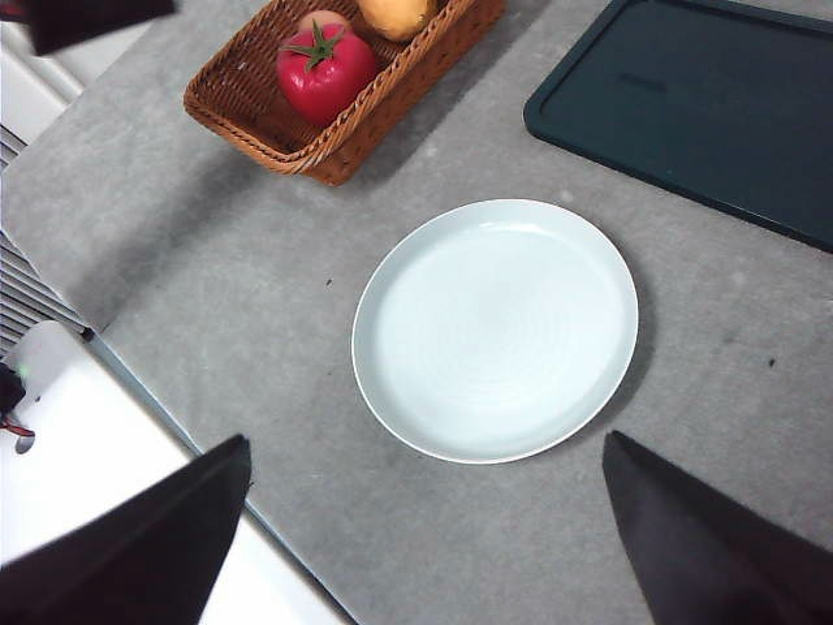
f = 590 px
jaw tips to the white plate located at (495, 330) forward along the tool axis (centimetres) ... 24.7
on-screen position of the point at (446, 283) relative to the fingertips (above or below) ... above
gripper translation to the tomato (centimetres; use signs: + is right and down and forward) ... (-8.4, -8.3, 41.1)
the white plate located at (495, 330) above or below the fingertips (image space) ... above
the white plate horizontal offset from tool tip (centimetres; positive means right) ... 4.4
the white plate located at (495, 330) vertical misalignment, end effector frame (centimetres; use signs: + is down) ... 7.8
